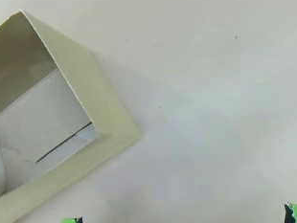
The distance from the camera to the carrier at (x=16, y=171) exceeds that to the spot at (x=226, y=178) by 38 millimeters.
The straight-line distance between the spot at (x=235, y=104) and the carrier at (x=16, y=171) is 181 millimeters.
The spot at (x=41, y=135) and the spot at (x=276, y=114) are 179 millimeters apart.
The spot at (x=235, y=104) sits 237 millimeters from the camera.
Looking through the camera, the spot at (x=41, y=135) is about 269 millimeters away.
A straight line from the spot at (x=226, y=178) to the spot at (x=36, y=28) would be 156 millimeters long.
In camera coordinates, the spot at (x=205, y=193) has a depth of 235 millimeters.
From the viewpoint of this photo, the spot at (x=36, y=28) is 173 millimeters away.
